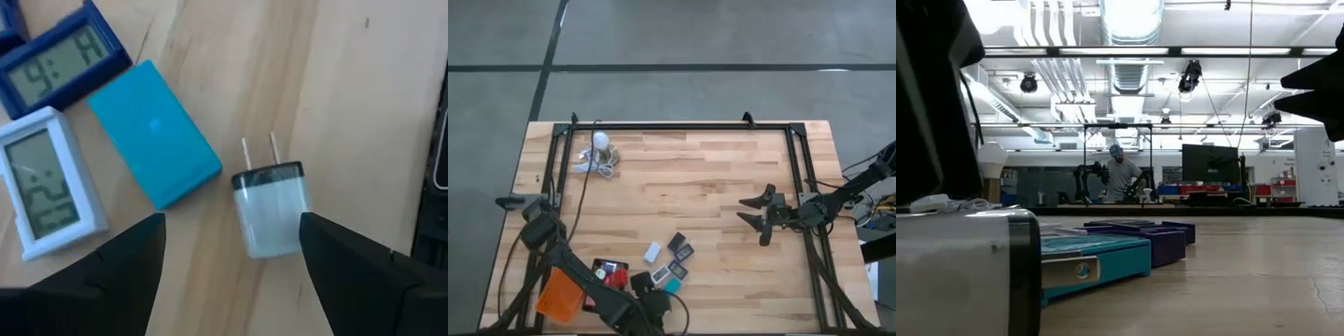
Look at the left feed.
To bring the tool in line with the white little clock at pixel x=47, y=182, nudge it left.
Aligning the TCP with the white plug charger at pixel x=273, y=210 requires a shift to the right.
Along the tool axis, the white plug charger at pixel x=273, y=210 sits beyond the tool tip by 0.9 cm.
Aligning the TCP with the teal block at pixel x=157, y=132 requires a shift to the left.
